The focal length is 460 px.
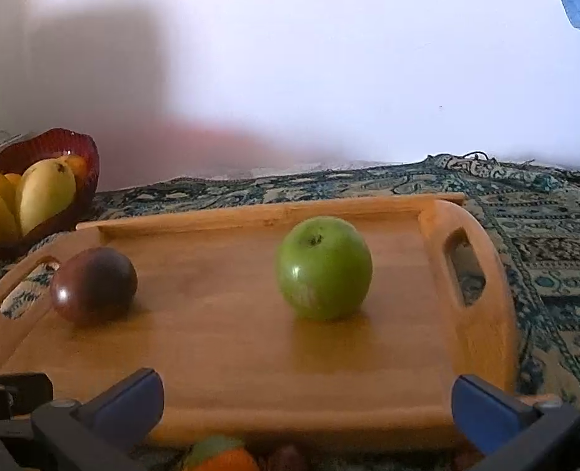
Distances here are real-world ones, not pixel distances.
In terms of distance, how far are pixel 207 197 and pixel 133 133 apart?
0.247 meters

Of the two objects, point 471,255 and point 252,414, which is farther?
point 471,255

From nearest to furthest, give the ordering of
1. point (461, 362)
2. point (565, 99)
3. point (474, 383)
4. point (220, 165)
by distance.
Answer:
point (474, 383) < point (461, 362) < point (565, 99) < point (220, 165)

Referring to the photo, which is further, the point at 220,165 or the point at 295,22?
the point at 220,165

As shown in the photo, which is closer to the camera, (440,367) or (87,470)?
(87,470)

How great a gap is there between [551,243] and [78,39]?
735 mm

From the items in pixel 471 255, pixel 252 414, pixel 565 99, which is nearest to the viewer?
pixel 252 414

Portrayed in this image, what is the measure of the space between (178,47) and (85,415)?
668 mm

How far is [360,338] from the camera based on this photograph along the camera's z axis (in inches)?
10.43

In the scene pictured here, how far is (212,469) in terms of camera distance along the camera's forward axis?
0.165 metres

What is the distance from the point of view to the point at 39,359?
284 mm

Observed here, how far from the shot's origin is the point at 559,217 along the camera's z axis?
0.395 m

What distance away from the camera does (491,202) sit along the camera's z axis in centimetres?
44.1

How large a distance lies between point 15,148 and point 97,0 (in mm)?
267

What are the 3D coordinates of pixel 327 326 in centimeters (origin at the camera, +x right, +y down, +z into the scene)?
(2.3, 5.5, 27.9)

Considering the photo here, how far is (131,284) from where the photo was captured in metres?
0.315

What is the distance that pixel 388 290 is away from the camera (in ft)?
0.999

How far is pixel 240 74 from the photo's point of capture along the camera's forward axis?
0.662 meters

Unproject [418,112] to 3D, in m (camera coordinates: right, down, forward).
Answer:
(0.184, -0.180, 0.640)

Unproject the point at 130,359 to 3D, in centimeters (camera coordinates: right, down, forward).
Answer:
(-10.1, 7.7, 27.5)

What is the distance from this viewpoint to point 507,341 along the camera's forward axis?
204mm

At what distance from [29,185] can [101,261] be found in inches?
10.46

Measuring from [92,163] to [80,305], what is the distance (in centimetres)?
33.0
